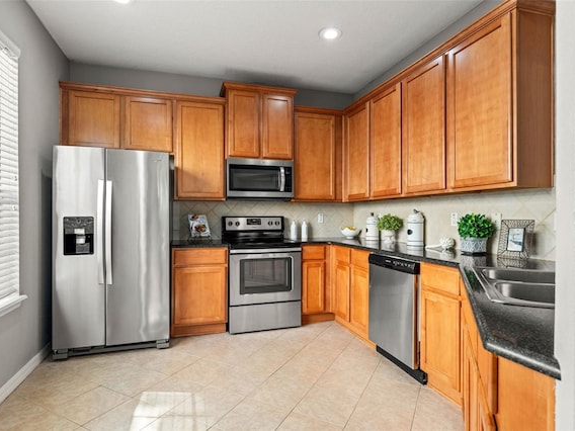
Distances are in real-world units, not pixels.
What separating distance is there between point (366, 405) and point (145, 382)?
149cm

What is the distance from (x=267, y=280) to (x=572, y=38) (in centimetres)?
317

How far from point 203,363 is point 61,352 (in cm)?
117

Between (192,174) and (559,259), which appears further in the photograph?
(192,174)

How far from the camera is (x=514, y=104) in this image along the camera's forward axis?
196 cm

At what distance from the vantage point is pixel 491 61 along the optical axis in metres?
2.10

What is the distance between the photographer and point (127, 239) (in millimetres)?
2904

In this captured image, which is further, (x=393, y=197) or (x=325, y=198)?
(x=325, y=198)

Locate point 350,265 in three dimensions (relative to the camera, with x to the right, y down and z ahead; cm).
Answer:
(61, 48, 331)

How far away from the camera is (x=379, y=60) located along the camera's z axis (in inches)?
134

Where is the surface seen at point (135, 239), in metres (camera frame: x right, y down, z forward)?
(-1.31, 0.20, 2.93)

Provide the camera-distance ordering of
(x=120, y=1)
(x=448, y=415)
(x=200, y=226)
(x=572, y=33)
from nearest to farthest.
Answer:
(x=572, y=33)
(x=448, y=415)
(x=120, y=1)
(x=200, y=226)

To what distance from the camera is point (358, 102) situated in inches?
143

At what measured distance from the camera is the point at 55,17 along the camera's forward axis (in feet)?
8.72

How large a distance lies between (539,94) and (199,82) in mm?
3135

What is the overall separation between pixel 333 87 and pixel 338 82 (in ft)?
0.56

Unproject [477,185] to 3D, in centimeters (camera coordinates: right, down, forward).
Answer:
(122, -19, 221)

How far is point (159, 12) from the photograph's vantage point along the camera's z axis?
259 cm

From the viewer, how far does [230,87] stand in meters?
3.55

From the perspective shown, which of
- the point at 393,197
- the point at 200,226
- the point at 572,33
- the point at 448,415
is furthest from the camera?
the point at 200,226

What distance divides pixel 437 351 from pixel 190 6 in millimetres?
2962

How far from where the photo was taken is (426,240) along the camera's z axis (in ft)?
10.2
